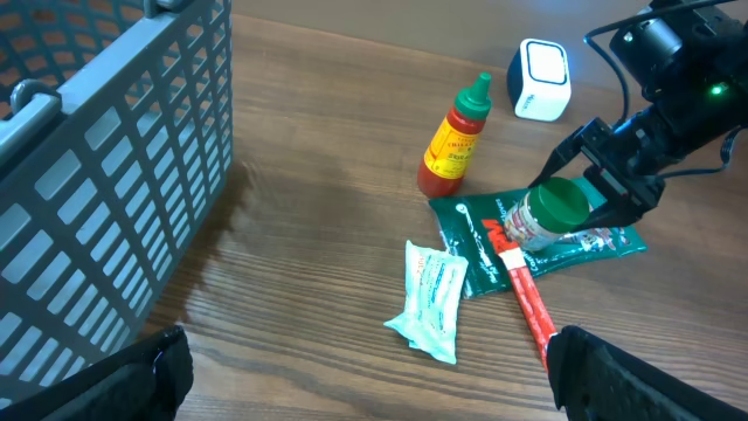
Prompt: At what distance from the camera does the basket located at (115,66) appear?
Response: About 0.187 meters from the camera.

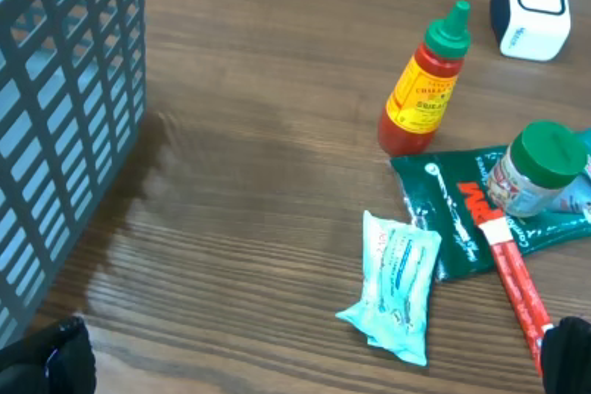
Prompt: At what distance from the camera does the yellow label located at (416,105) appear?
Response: About 0.468 meters from the camera.

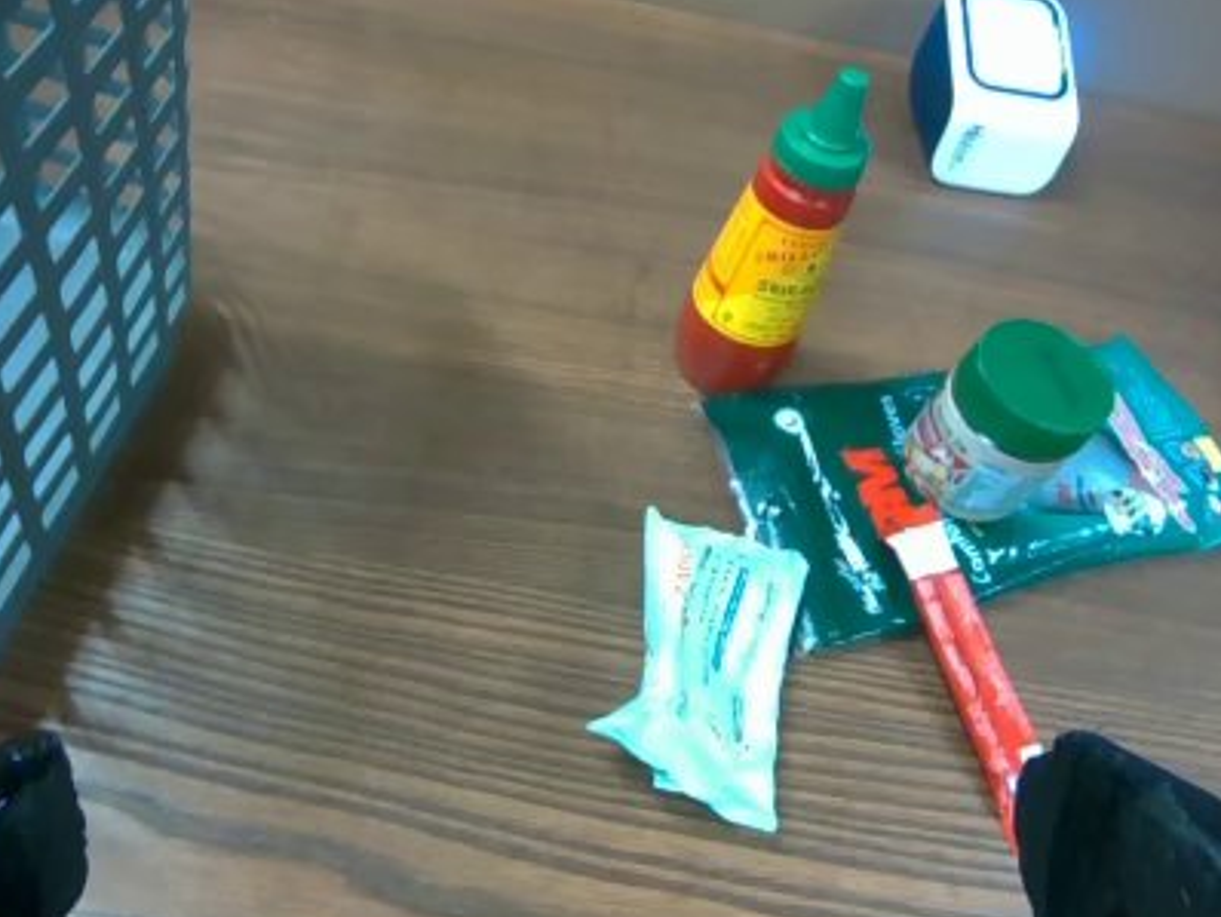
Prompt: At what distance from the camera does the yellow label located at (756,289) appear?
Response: About 0.469 meters from the camera.

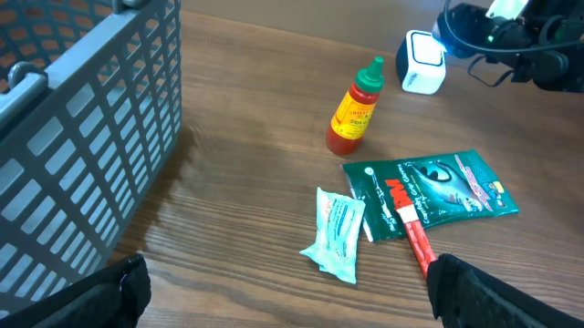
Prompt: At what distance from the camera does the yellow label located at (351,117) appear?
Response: About 0.462 meters from the camera.

